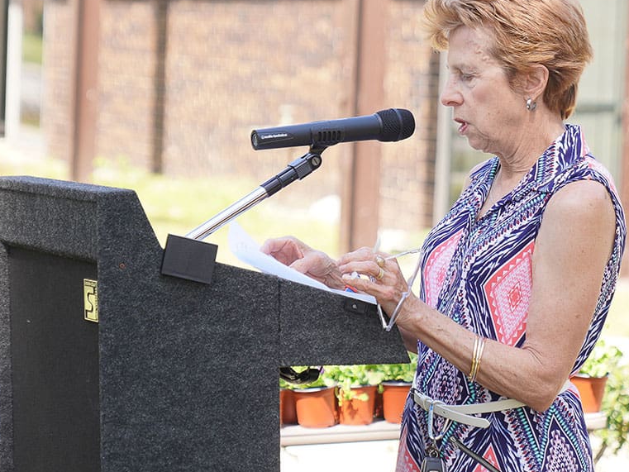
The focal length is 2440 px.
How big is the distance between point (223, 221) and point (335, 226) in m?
18.9

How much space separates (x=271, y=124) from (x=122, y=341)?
21.4 m

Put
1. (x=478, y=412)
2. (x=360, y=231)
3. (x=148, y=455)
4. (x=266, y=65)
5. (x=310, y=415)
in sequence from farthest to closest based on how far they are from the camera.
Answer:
1. (x=266, y=65)
2. (x=360, y=231)
3. (x=310, y=415)
4. (x=478, y=412)
5. (x=148, y=455)

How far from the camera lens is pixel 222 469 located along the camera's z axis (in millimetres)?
4007

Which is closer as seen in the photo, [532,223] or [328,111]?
[532,223]

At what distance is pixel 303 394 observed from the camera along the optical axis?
748cm

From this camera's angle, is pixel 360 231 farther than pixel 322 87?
No

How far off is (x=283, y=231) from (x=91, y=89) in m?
2.24

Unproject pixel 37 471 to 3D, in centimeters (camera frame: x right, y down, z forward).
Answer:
(-49, 42, 433)

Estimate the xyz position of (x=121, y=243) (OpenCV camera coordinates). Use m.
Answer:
(-0.30, 0.01, 3.78)

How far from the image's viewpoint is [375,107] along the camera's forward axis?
1758 cm

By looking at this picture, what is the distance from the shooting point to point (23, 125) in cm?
3469

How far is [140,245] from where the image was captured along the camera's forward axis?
3808mm

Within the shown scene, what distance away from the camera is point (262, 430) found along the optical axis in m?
4.05

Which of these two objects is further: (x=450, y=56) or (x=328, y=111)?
(x=328, y=111)

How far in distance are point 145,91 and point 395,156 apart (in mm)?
8134

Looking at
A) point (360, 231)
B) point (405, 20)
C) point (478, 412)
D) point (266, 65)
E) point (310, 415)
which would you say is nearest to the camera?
point (478, 412)

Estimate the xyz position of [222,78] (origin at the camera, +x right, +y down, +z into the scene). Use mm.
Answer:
(-1015, -1747, 27043)

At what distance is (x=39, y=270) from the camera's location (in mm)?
4248

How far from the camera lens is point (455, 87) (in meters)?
4.58

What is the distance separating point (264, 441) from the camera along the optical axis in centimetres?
407

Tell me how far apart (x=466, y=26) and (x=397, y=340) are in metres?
0.65

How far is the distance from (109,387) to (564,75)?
1254mm
